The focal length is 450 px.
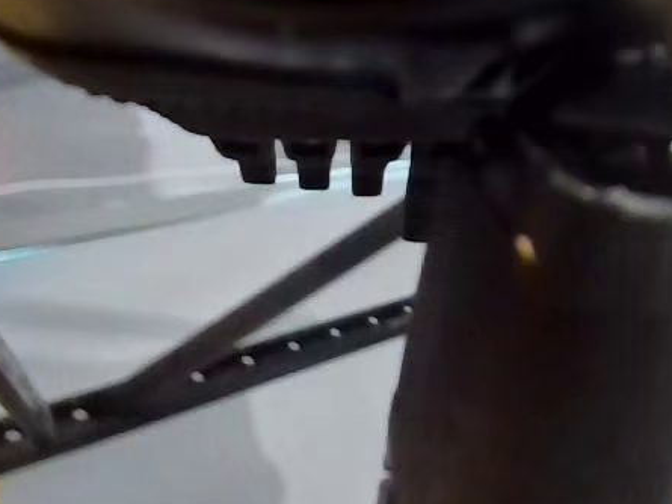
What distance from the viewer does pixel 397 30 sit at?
46mm

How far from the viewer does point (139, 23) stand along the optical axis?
4.6cm

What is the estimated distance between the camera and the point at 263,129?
0.213ft

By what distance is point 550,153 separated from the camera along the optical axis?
0.047 metres

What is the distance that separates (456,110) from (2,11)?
5.2cm

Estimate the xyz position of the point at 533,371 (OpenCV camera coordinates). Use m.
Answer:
(0.022, 0.013, 0.050)

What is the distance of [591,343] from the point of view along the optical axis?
0.153ft

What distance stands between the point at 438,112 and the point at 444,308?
25mm

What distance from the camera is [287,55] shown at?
0.160 feet

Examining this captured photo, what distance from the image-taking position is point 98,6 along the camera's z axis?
0.045 metres

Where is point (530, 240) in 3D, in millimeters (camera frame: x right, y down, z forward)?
(21, -1, 47)

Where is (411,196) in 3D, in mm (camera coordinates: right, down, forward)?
(16, -12, 96)

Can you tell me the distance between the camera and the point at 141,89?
54mm

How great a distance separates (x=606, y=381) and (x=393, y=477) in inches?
1.50

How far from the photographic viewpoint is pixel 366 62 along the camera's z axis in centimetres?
5.0

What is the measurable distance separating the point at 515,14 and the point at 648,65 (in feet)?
0.053
